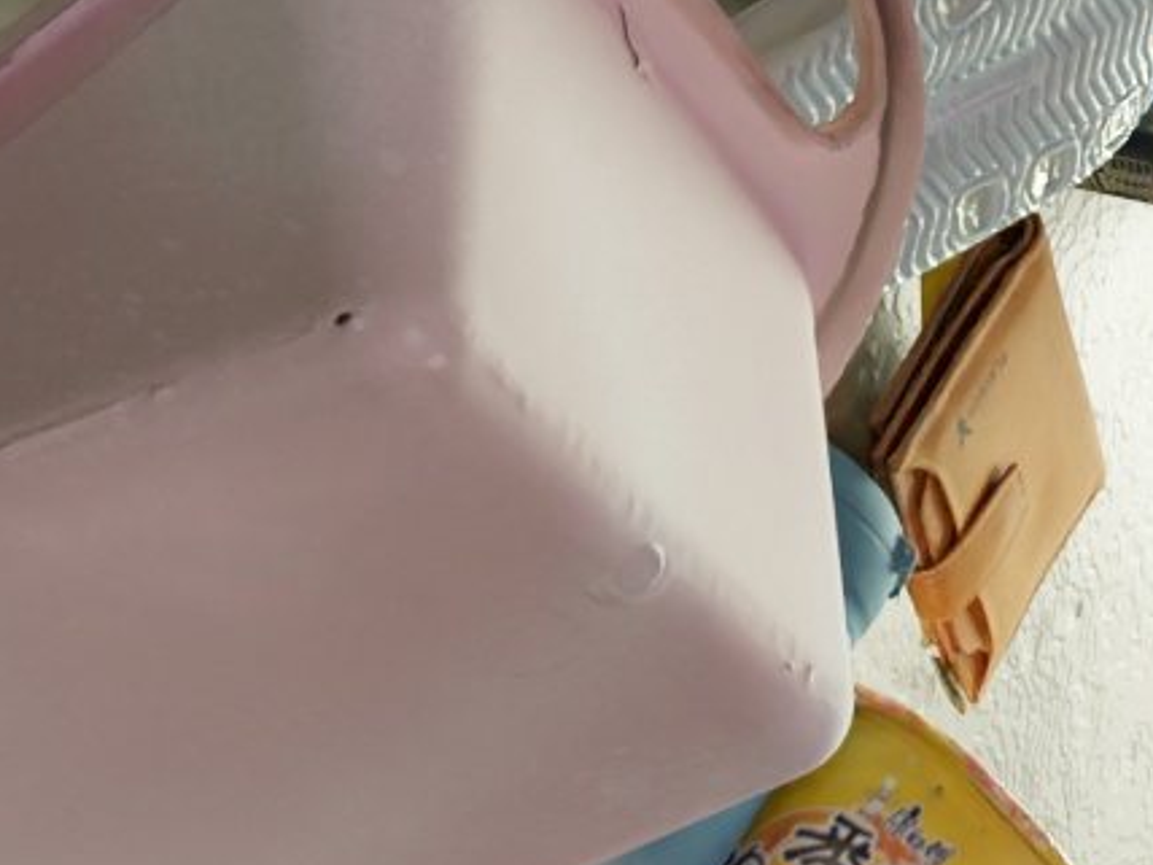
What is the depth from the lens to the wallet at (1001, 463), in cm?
77.7
